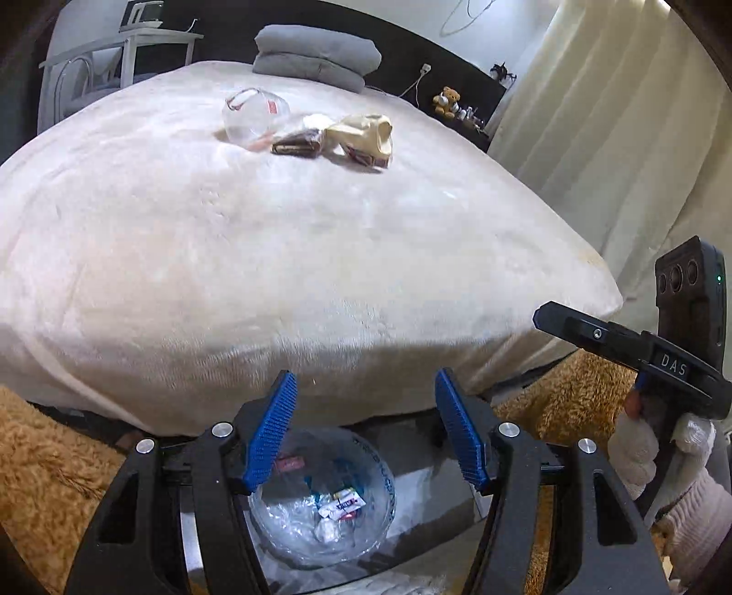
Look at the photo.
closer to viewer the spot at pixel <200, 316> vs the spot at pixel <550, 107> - The spot at pixel <200, 316>.
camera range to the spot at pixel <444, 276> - 26.7 cm.
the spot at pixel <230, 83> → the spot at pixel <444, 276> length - 89.9 cm.
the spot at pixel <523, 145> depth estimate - 157.1 cm.
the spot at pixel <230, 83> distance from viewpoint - 60.1 cm.
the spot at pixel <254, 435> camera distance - 7.4 cm.
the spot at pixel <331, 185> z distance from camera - 27.1 cm.
